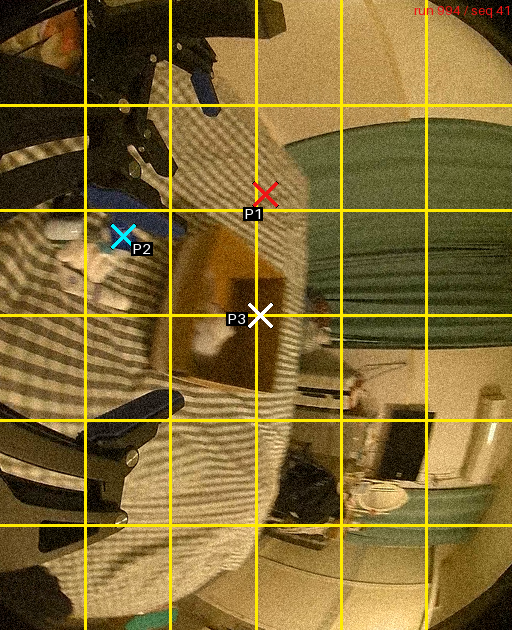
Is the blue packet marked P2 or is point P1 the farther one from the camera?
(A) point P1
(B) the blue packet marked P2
A

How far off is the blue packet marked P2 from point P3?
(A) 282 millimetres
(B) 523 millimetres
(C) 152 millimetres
A

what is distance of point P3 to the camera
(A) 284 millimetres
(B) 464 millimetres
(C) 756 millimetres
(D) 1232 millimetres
B

